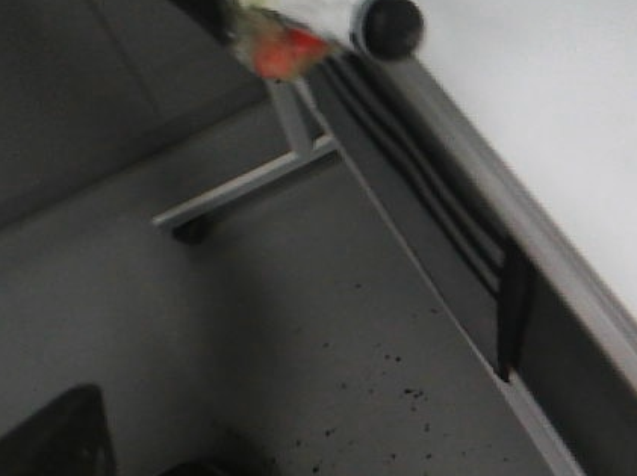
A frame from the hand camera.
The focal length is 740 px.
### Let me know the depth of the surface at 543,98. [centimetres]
30.6

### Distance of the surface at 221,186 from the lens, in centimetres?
133.2

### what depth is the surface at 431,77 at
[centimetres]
36.0

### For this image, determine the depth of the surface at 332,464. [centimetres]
111.2

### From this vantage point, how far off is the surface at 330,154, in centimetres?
134.3

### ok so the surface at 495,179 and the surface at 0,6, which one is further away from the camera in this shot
surface at 0,6

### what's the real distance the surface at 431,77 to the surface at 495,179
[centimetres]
6.6

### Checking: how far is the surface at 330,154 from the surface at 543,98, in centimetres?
104.3

